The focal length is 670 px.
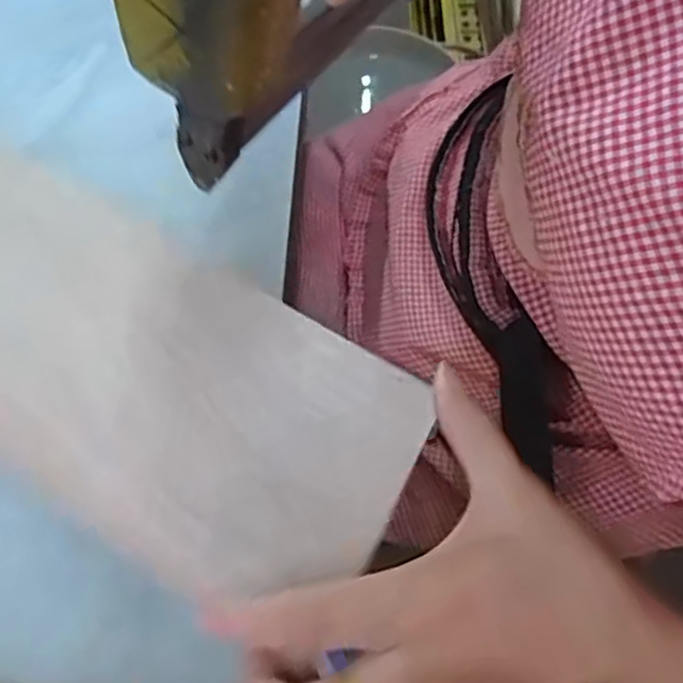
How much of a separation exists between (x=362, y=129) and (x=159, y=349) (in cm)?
32.6

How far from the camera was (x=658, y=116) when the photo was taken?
0.197 metres

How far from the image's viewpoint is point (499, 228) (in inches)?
13.36

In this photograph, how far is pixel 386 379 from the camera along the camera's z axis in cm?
31.5

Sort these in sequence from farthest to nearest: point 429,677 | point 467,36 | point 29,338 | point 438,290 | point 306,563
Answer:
point 467,36 → point 438,290 → point 29,338 → point 306,563 → point 429,677

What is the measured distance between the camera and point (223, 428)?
30.9cm

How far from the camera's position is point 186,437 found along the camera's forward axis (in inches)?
12.05

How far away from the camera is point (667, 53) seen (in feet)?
0.644

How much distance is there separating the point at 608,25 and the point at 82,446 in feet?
0.872

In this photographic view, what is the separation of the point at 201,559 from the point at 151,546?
2.2cm

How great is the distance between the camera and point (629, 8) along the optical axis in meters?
0.198

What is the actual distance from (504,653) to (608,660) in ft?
0.113

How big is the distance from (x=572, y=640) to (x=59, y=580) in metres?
0.270

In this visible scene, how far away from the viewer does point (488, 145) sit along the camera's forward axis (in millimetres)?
396

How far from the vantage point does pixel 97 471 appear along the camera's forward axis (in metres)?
0.301

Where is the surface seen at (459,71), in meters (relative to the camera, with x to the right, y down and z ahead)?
(0.097, -0.223, 0.523)

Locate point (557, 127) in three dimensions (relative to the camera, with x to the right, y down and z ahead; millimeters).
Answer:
(75, -75, 224)

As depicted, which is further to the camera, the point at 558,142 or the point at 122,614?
the point at 122,614

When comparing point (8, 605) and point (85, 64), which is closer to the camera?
point (8, 605)

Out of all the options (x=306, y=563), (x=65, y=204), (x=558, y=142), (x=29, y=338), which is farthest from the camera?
(x=65, y=204)

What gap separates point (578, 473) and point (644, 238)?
8.68 inches

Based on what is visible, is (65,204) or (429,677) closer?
(429,677)

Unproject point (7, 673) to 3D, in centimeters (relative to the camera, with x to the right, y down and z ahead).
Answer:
(-16.9, 16.2, 37.1)
